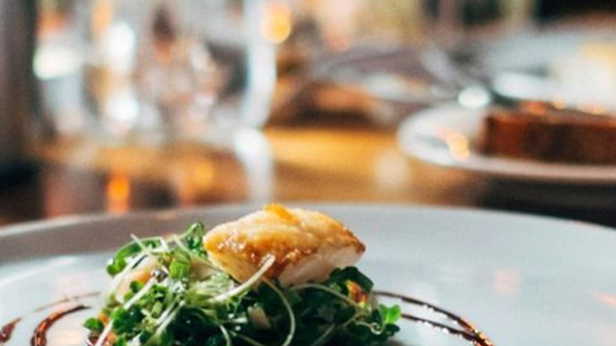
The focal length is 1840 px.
From the viewpoint of this photo, the seared fish fillet at column 283, row 243 is 21.7 in away.
The spot at column 283, row 282 lies at roughly 21.6 in from the camera.
The segment joining the spot at column 283, row 282 and the seared fish fillet at column 283, row 243 has a length of 0.5 in.
The distance between the camera and the spot at column 615, row 332 comes out to 22.2 in.
The camera is separated from the spot at column 501, row 319 by 23.0 in.
The distance between the lens and the spot at column 497, row 340 is 22.2 in.
The direct distance between the spot at column 615, row 332 and the spot at column 497, row 340 works out to 1.4 in.
